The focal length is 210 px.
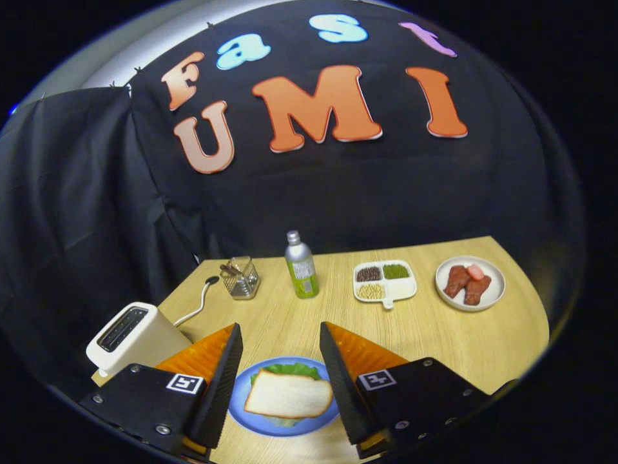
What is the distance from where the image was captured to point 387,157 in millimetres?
580

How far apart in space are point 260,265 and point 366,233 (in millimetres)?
386

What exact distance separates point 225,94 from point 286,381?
951 millimetres

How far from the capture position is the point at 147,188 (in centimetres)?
82.3

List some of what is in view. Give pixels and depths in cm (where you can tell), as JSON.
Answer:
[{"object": "toaster", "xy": [132, 339], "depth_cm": 21.4}, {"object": "green bottle", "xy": [301, 265], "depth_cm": 46.7}, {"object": "leafy greens", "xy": [292, 370], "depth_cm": 28.9}, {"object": "wooden table", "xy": [441, 341], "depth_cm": 29.1}, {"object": "blue plate", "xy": [240, 406]}, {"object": "wire basket", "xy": [240, 279]}]

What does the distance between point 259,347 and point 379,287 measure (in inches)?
12.24

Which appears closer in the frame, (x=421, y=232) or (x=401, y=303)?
(x=401, y=303)

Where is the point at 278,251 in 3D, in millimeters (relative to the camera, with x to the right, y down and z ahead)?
(-126, 93, 875)

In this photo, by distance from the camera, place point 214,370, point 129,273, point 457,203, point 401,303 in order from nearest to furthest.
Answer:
1. point 214,370
2. point 401,303
3. point 457,203
4. point 129,273

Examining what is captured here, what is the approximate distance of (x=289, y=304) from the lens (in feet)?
1.617

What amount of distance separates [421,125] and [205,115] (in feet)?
2.498

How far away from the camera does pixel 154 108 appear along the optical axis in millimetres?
660

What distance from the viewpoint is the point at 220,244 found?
38.60 inches

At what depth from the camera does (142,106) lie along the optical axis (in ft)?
2.182

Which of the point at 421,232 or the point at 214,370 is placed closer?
the point at 214,370

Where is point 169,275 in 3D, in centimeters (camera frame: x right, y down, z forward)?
(-71.7, 25.5, 90.1)

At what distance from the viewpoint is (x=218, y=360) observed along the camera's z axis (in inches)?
3.26

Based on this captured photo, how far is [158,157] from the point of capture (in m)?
0.799
